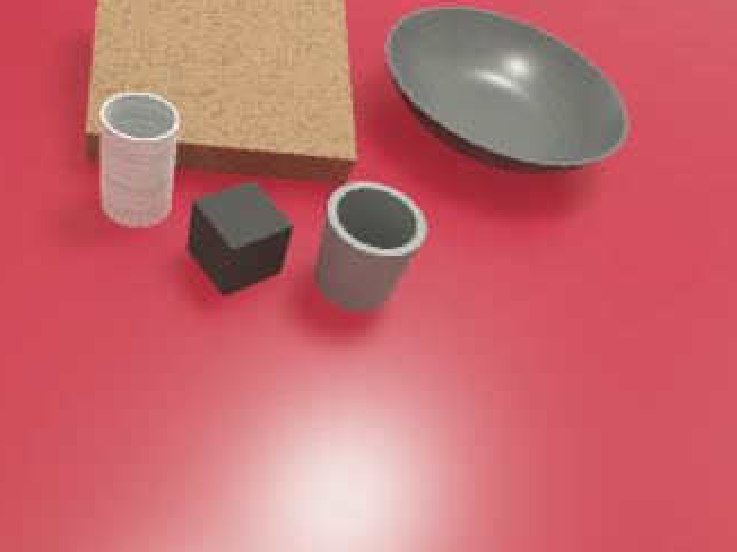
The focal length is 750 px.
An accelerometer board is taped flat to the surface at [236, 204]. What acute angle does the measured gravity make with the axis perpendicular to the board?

0 deg

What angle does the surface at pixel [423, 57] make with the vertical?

50 deg

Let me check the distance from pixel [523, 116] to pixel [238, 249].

29.5 cm

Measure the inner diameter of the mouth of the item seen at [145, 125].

3.5 cm

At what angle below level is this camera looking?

46 deg

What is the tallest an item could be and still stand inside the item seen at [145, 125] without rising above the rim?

5.6 cm

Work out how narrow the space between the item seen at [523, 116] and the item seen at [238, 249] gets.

13.4 cm

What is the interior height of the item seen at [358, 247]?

4.4 cm

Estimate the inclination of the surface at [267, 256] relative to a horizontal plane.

90 deg

